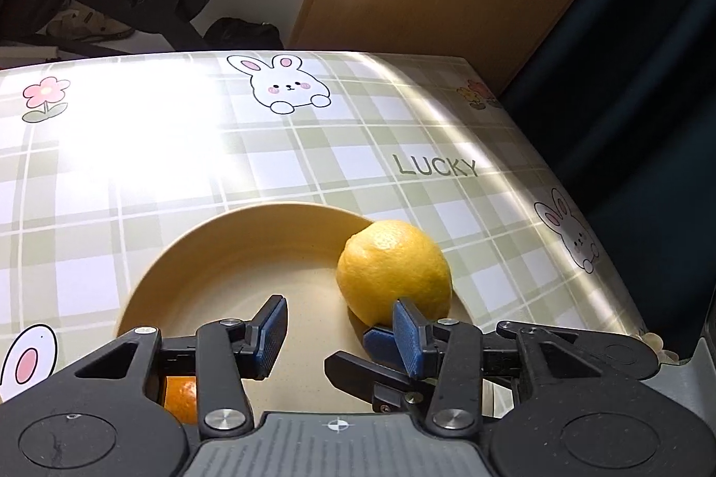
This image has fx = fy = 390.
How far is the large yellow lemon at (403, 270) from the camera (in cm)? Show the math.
Physical size ≈ 5.6 cm
Edge pixels: (336, 281), (447, 263)
Size in the image = sqrt((447 - 336)^2 + (281 - 263)^2) = 112 px
Distance from the camera = focal length * physical size / size in the image = 390 * 5.6 / 112 = 19.5 cm
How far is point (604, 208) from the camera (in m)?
0.39
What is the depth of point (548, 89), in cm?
45.6
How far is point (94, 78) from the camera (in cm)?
24.3
